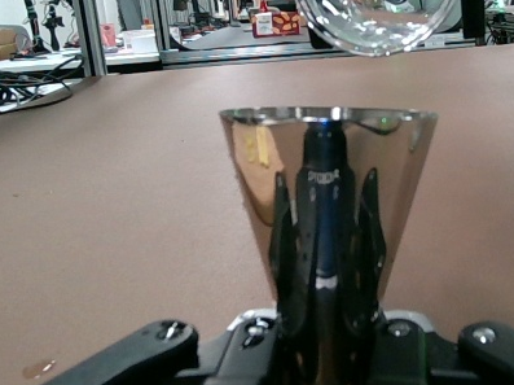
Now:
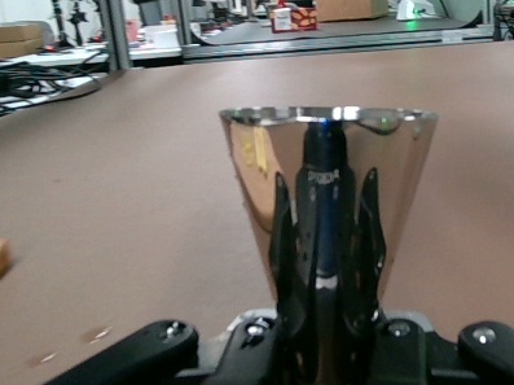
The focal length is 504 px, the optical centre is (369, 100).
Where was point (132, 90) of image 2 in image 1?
[106, 96]
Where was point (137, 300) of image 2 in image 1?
[94, 325]
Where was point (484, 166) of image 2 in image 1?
[464, 175]
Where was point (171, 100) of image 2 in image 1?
[146, 107]
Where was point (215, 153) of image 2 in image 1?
[188, 163]
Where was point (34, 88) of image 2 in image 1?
[3, 96]
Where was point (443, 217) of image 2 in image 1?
[420, 230]
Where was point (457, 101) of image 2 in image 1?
[438, 108]
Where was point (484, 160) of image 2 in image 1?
[464, 169]
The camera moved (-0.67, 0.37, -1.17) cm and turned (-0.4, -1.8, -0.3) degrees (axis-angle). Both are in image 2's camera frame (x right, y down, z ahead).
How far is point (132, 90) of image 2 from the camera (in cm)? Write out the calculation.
In image 1: (106, 96)
Lens distortion: small
Corrected for the turn = (106, 96) rotated by (0.4, 1.8, 0.3) degrees = (126, 91)
Disparity in x = 126 - 132 = -6 px, too small to triangulate
Estimated depth ≈ 96.7 cm
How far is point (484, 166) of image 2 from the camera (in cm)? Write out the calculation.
In image 1: (464, 175)
Lens distortion: small
Corrected for the turn = (464, 175) rotated by (0.4, 1.8, 0.3) degrees = (480, 172)
Disparity in y = 172 - 166 = 6 px, too small to triangulate
Estimated depth ≈ 43.4 cm
